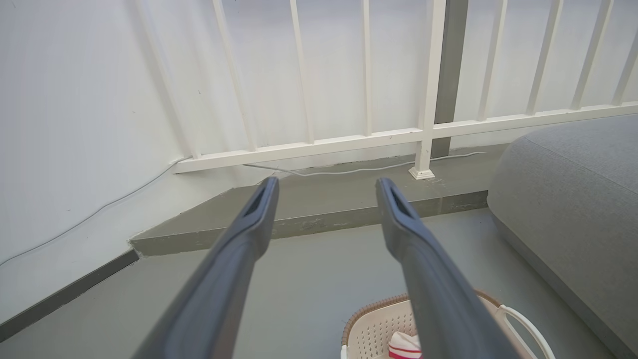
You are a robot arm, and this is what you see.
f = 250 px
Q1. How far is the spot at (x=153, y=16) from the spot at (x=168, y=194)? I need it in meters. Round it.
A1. About 0.54 metres, straight-line.

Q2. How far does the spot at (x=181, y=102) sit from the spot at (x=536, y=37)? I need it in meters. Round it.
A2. Best guess: 1.38 metres.

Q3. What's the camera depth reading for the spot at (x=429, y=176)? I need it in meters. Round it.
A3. It's roughly 0.90 metres from the lens.

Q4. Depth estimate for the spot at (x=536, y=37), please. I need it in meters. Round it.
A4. Looks like 0.96 metres.

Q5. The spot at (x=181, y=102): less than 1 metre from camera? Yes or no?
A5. Yes

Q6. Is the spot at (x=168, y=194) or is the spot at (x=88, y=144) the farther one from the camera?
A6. The spot at (x=168, y=194) lies farther out.

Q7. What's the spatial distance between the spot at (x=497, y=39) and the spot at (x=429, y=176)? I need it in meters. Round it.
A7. They're about 0.48 metres apart.

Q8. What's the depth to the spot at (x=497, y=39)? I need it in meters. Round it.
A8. It's about 0.72 metres away.

